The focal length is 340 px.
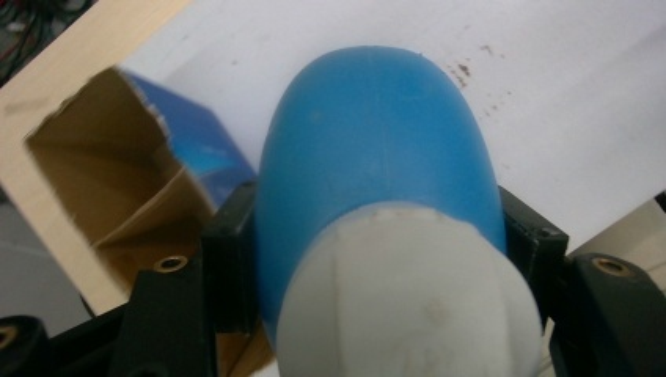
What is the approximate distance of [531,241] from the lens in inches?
2.93

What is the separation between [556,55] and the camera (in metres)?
0.373

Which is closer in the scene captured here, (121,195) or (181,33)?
(121,195)

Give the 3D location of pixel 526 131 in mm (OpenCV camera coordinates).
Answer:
(216, -65, 379)

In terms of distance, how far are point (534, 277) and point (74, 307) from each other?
4.853 feet

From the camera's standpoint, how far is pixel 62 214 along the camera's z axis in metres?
0.453

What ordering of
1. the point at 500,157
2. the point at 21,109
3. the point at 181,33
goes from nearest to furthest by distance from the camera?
1. the point at 500,157
2. the point at 181,33
3. the point at 21,109

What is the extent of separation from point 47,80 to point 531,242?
1.872 ft

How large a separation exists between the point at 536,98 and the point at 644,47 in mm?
121

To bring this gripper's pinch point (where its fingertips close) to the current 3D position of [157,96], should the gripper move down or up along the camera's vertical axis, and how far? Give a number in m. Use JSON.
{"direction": "up", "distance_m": 0.085}

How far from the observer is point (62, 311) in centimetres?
116.2

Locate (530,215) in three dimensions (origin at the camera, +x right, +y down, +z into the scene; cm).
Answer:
(4.9, 0.7, 8.4)

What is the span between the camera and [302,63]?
0.398m

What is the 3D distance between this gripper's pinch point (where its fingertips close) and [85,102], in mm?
272

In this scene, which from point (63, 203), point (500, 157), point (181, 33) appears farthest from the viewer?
point (181, 33)

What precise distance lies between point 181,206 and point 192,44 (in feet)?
0.712

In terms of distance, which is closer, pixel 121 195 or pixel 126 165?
pixel 121 195

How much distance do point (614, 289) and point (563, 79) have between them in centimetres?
39.4

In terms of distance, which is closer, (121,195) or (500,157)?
(121,195)

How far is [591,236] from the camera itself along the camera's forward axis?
0.379m

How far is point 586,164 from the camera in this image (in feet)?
1.231

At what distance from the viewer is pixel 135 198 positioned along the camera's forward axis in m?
0.340

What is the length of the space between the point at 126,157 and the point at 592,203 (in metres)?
0.515

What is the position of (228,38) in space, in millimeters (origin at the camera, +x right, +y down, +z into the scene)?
(-125, -179, 404)

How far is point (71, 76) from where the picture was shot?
431 mm

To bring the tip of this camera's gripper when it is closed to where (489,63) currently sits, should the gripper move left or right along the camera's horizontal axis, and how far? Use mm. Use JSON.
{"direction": "right", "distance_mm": 165}

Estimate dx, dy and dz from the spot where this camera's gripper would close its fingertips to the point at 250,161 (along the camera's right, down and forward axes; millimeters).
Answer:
(-109, -41, 294)
